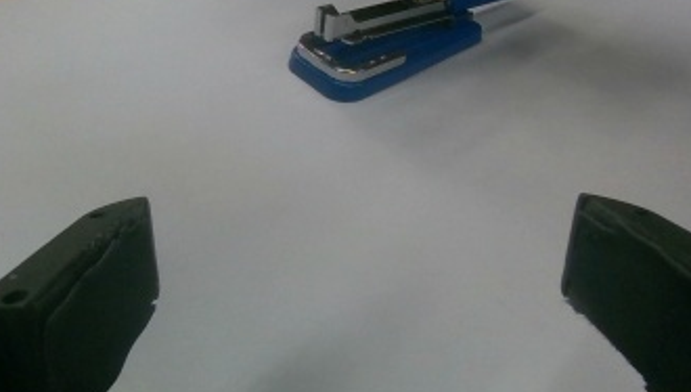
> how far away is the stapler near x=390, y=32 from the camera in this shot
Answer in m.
0.264 m
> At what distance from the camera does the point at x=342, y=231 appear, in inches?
7.4 in
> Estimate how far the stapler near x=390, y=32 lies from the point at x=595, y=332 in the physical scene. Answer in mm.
184 mm
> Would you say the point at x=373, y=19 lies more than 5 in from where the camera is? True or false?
True
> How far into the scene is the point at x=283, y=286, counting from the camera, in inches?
6.6 in
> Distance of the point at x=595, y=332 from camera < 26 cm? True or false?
True
